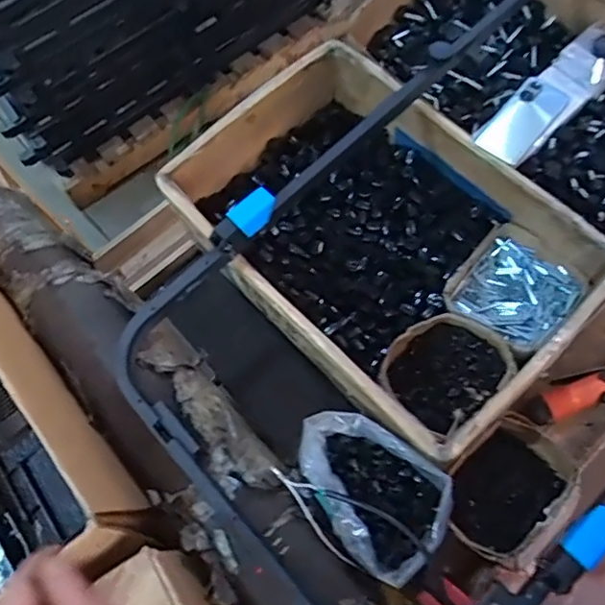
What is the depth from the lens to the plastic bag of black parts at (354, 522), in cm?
64.2
